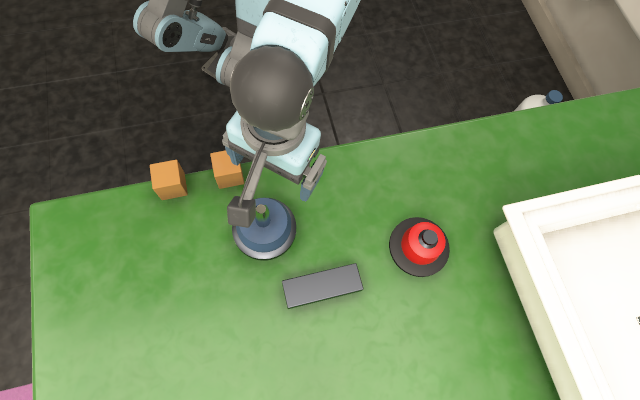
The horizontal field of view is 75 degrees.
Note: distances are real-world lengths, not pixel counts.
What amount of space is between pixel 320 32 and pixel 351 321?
0.53 meters

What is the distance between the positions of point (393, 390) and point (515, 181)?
0.49 metres

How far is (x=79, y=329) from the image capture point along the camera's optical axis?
70.8 centimetres

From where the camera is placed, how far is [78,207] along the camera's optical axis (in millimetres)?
783

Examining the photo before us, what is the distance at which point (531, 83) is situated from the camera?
205.1cm

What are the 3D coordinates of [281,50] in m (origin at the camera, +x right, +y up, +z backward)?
(-0.034, 0.133, -0.370)

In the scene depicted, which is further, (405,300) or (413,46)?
(413,46)

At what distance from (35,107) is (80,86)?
0.20m

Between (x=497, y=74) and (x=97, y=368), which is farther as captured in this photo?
(x=497, y=74)

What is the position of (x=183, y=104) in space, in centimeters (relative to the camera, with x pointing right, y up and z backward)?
(-61.3, 42.9, -187.1)

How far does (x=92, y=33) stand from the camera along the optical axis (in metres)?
1.97

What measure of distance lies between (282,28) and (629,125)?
36.46 inches

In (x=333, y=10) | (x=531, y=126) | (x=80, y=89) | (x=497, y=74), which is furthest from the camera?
(x=497, y=74)

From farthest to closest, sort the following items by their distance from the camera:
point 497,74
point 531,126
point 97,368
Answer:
point 497,74 → point 531,126 → point 97,368

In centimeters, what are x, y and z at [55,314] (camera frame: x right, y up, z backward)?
(-45.3, -19.6, -71.4)

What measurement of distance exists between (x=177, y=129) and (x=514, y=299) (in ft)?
4.99

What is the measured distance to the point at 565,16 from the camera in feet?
6.63

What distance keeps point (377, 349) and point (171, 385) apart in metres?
0.35

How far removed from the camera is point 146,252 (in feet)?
2.50

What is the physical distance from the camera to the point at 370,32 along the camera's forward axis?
82.37 inches

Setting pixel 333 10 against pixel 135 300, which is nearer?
pixel 333 10

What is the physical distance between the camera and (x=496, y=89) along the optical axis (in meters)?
2.02

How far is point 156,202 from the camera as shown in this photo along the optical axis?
0.80m
